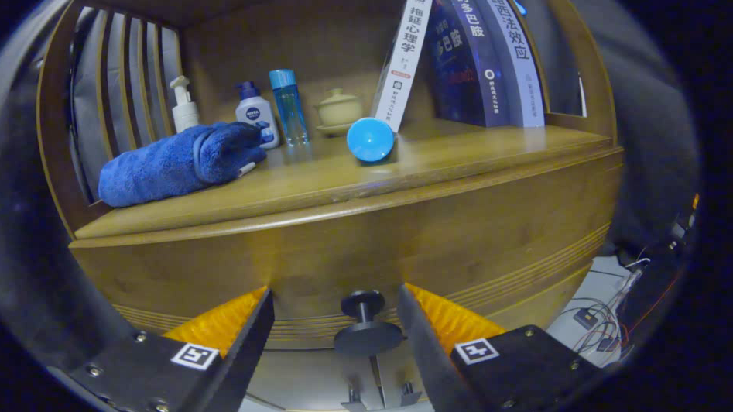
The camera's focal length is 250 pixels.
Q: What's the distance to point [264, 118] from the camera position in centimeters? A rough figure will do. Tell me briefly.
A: Roughly 36 centimetres from the viewpoint.
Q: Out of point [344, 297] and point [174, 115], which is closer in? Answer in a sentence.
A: It's point [344, 297].
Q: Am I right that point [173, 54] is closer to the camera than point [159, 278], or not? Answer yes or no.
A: no
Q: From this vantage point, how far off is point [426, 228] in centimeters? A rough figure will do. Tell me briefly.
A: About 13 centimetres.
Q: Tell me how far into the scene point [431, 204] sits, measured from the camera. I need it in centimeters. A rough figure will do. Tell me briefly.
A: 13 centimetres, roughly.
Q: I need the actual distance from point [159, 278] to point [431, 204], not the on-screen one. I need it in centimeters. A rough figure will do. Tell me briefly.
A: Looks like 19 centimetres.
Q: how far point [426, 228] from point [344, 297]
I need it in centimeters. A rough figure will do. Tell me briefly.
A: Roughly 7 centimetres.
